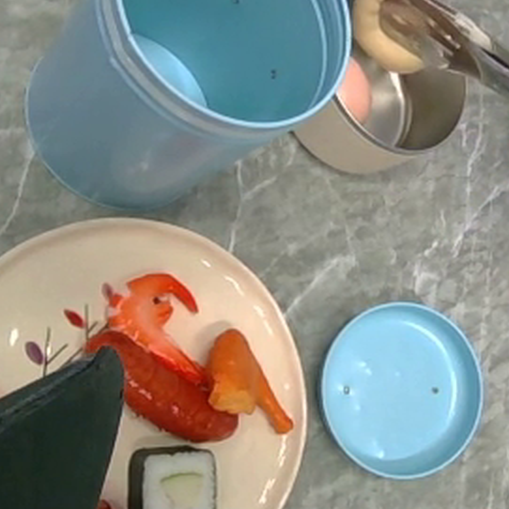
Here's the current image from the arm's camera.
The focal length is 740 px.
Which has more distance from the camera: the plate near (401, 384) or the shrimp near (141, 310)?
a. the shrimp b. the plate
b. the plate
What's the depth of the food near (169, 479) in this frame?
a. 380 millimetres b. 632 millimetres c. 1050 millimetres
a. 380 millimetres
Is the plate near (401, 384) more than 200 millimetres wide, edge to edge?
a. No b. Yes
a. No
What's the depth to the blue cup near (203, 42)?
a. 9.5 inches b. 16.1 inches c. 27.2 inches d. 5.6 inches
b. 16.1 inches
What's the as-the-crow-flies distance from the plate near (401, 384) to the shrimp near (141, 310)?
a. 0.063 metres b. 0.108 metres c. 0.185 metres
c. 0.185 metres
